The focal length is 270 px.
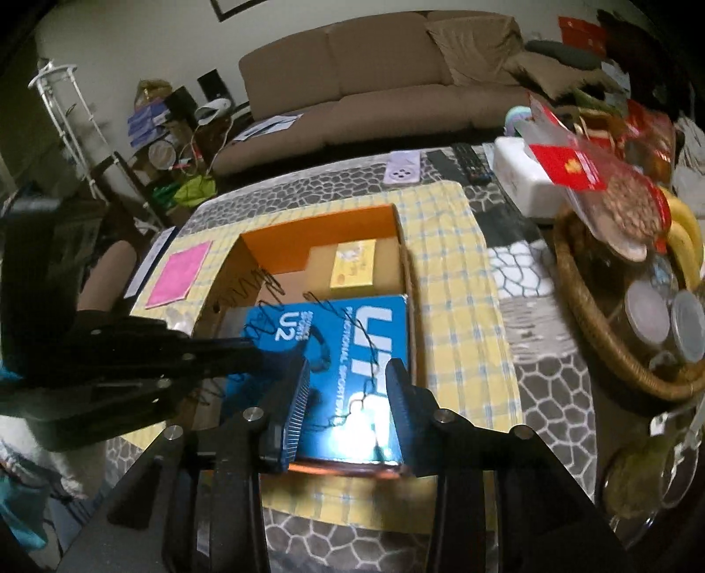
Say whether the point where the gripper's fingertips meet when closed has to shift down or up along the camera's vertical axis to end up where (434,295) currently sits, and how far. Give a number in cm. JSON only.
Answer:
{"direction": "up", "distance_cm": 3.3}

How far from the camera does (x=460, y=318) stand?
12.12 inches

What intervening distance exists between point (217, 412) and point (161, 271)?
509 millimetres

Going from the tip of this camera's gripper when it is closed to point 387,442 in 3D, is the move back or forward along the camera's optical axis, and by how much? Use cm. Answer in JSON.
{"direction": "forward", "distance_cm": 6.6}

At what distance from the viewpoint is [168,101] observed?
1214mm

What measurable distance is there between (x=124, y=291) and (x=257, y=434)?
1.193 metres

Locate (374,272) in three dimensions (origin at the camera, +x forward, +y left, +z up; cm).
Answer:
(30.9, -3.3, 2.3)

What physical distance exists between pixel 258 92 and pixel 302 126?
0.699 m

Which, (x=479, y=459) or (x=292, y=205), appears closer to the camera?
(x=479, y=459)

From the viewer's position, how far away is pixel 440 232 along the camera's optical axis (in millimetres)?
403

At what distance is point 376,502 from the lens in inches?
8.11

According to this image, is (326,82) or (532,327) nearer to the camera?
(532,327)

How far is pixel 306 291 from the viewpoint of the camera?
328 mm

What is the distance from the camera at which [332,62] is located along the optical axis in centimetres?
114.4

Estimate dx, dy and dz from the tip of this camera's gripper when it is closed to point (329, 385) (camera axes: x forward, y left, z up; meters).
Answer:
(0.110, 0.017, -0.049)

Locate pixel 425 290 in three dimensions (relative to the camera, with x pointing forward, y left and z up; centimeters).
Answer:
(34.8, -10.5, 0.2)

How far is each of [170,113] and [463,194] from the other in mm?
1990

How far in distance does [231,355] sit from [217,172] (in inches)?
53.12

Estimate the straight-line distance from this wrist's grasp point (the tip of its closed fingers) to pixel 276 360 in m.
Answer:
0.161

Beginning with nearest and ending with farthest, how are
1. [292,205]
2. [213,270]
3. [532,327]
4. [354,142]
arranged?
[532,327], [213,270], [292,205], [354,142]

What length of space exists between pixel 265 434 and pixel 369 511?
22.0cm

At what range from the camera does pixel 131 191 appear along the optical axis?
52.56 inches

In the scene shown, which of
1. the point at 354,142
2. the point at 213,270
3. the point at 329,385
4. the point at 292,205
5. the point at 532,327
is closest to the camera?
the point at 329,385

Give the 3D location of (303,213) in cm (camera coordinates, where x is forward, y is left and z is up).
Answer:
(54.1, 8.9, 16.5)

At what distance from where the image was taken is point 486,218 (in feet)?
1.314

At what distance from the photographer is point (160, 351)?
139 millimetres

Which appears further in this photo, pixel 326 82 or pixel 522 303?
pixel 326 82
